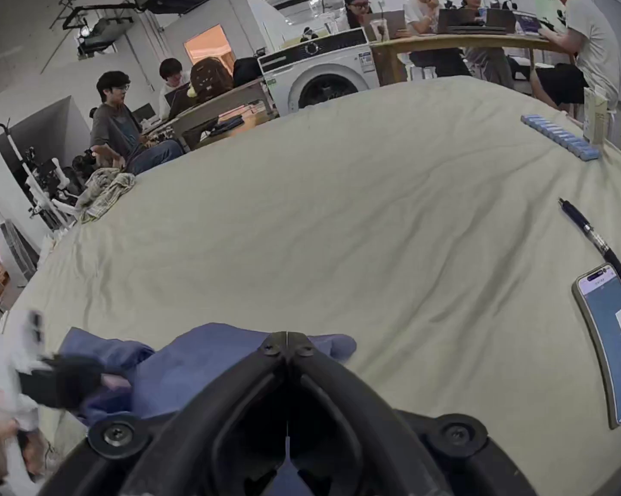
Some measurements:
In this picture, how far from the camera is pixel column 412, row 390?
Close to 15.1 centimeters.
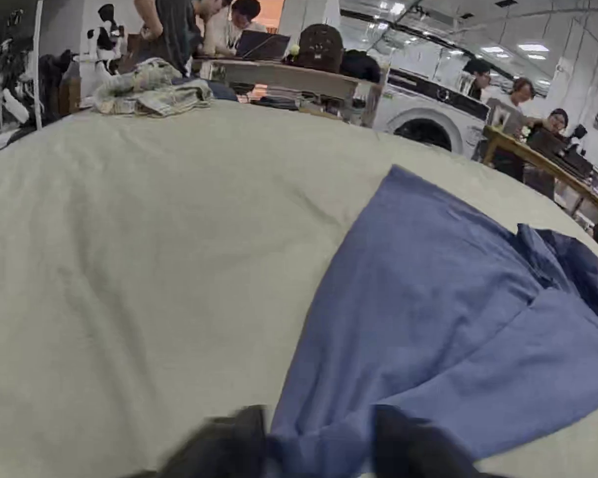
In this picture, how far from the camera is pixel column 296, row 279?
Close to 22.3 centimeters.
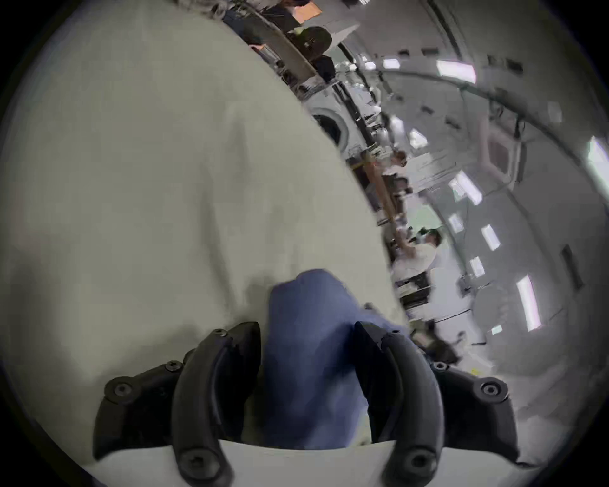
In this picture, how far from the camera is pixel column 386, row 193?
Close to 166.0 centimeters.
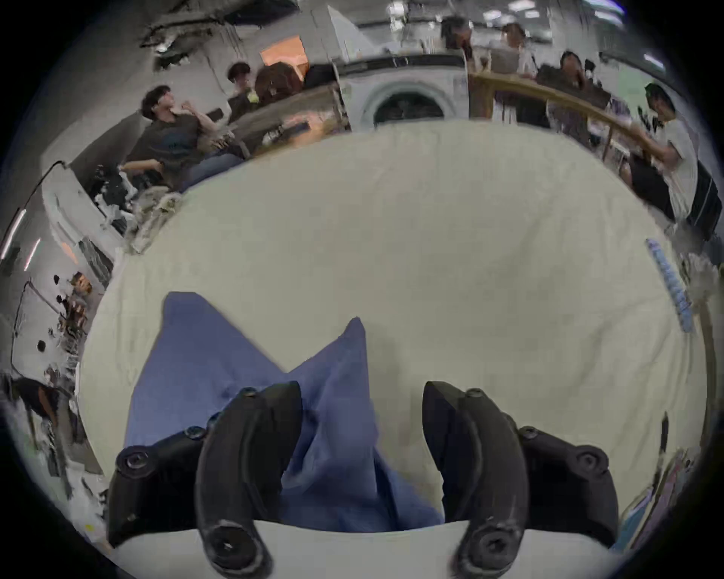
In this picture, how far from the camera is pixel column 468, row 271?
Close to 19.6 centimeters.
